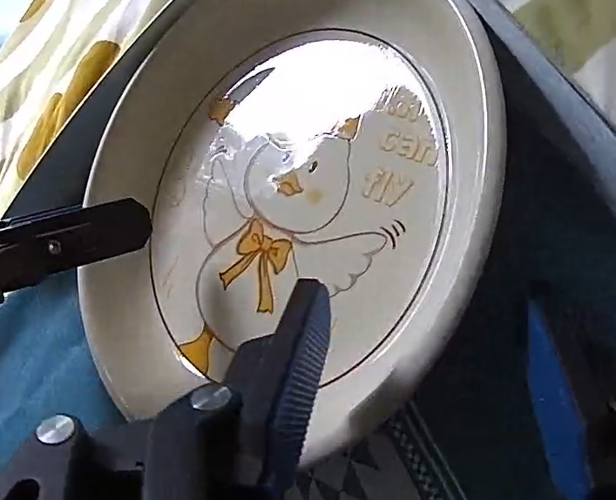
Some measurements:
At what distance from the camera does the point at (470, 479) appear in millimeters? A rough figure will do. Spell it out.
one hundred thirty-one millimetres
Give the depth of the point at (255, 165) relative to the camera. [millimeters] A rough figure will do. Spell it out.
one hundred ninety-two millimetres
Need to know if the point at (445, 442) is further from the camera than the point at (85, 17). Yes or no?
no
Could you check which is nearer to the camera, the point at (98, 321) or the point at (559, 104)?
the point at (559, 104)
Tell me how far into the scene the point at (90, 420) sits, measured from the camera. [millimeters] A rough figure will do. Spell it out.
two hundred forty-five millimetres
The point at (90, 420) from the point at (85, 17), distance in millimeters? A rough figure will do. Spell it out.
seven hundred fifty-nine millimetres
